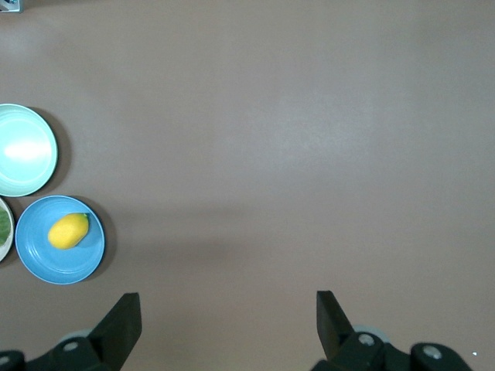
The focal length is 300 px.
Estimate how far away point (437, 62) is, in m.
0.601
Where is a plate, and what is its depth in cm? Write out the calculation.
Pixel: (47, 267)
Opposite edges: (15, 240), (104, 240)
Span in pixels = 104 - 15 = 89 px
True span ≈ 20.0 cm
Distance = focal length × true span / span in pixels = 300 × 20.0 / 89 = 67.4 cm
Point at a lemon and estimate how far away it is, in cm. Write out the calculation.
Pixel: (69, 232)
Opposite edges: (59, 220), (80, 240)
Span in pixels = √((80 - 59)² + (240 - 220)²) = 29 px
True span ≈ 5.8 cm
Distance = focal length × true span / span in pixels = 300 × 5.8 / 29 = 60.0 cm
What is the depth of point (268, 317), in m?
0.663
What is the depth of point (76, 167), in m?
0.658
